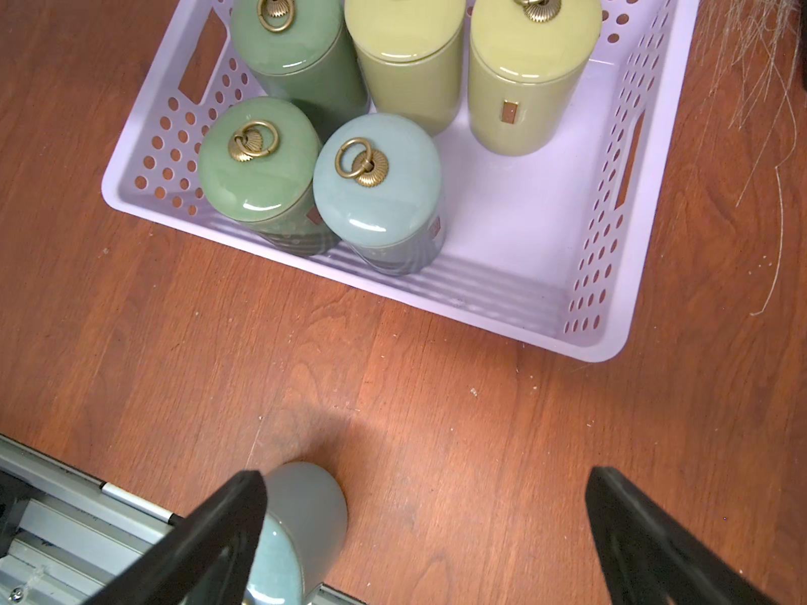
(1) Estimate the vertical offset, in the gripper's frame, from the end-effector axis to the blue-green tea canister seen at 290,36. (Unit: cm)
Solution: up by 13.1 cm
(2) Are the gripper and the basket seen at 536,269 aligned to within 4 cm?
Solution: no
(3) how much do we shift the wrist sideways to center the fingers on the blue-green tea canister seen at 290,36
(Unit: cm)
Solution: left by 9.3 cm
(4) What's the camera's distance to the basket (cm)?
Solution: roughly 27.1 cm
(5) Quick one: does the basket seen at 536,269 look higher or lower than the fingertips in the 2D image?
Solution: higher
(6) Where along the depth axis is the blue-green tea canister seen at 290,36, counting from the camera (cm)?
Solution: roughly 22.0 cm
